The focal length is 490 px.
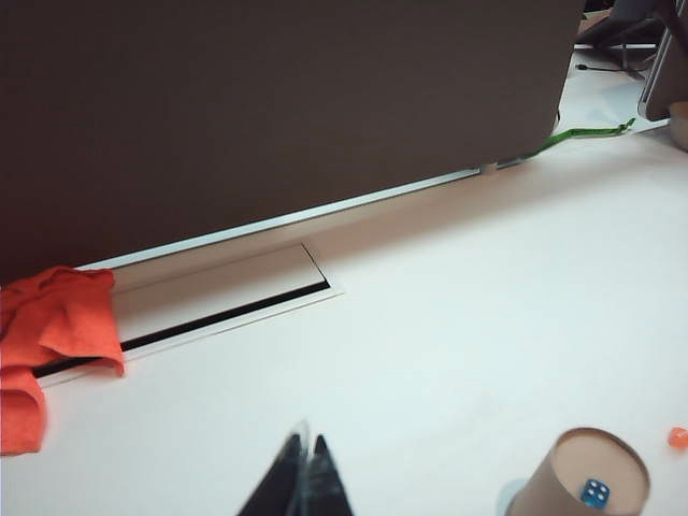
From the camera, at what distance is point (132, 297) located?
52.4 centimetres

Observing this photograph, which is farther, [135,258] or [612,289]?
[135,258]

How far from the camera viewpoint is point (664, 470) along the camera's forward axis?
1.207ft

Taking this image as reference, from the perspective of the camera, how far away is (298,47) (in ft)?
1.59

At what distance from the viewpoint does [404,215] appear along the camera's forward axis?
2.107 feet

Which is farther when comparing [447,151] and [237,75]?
[447,151]

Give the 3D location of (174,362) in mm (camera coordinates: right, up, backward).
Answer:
(-165, -96, -454)

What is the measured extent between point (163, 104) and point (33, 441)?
310 mm

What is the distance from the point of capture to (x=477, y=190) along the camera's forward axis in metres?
0.69

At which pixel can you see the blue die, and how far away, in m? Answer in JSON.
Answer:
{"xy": [593, 492], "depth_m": 0.262}

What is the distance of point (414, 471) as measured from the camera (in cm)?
37.0

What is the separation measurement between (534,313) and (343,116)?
0.979ft

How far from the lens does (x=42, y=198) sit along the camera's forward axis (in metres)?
0.47

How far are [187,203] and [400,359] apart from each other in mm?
287

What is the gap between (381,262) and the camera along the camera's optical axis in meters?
0.57

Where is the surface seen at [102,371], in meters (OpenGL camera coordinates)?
(-0.229, -0.102, -0.448)

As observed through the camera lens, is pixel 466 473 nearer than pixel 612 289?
Yes

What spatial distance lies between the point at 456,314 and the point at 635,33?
38.46 inches
